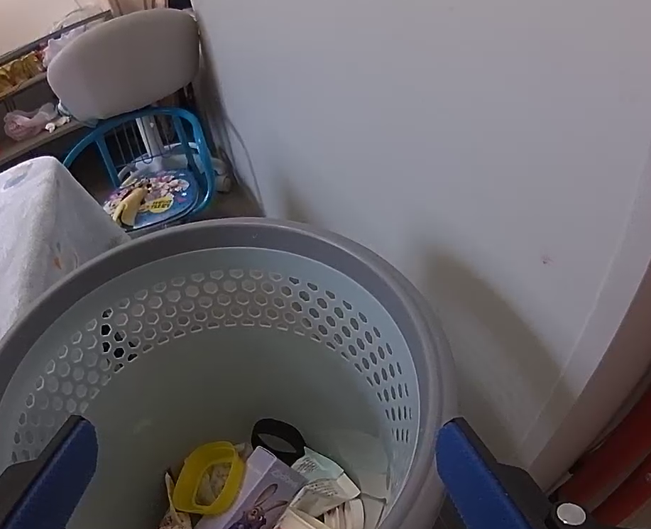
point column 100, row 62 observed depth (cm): 78.1
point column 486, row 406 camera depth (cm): 30.8
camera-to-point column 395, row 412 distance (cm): 24.2
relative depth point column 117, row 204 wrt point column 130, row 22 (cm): 16.2
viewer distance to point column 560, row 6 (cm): 13.7
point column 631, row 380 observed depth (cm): 26.8
